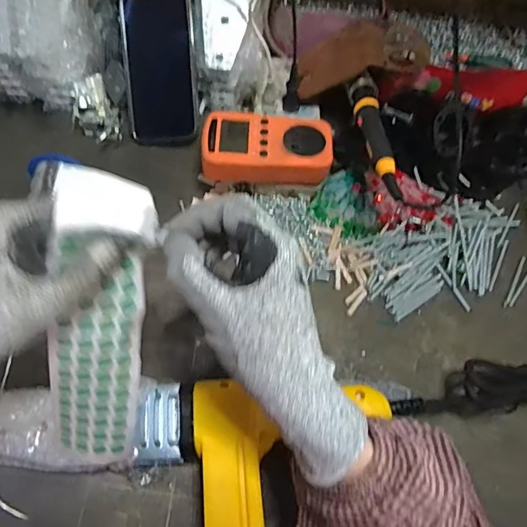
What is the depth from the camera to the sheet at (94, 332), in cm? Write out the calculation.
Edge pixels: (88, 167), (117, 462)
Physical size across the line of sight ≈ 19.6 cm
Size in the image = √((117 − 88)² + (462 − 167)²) = 296 px
Focal length ≈ 450 px
Distance from the camera = focal length × physical size / size in the image = 450 × 19.6 / 296 = 29.8 cm
